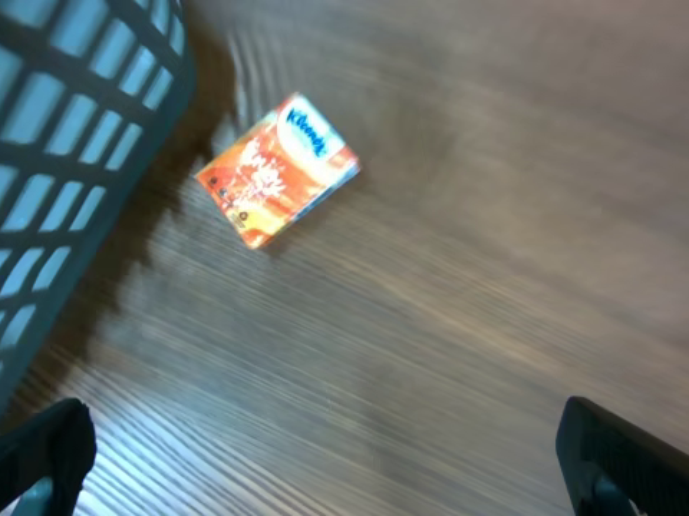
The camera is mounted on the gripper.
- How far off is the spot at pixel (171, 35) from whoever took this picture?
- 0.218 metres
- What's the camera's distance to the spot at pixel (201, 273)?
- 0.276 metres
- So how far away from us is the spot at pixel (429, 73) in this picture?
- 0.266 metres
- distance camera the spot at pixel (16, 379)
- 0.272 metres
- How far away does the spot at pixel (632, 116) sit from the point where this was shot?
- 0.255 metres
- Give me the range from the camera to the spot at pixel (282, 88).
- 0.274 metres
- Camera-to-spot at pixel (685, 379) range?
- 0.249 metres
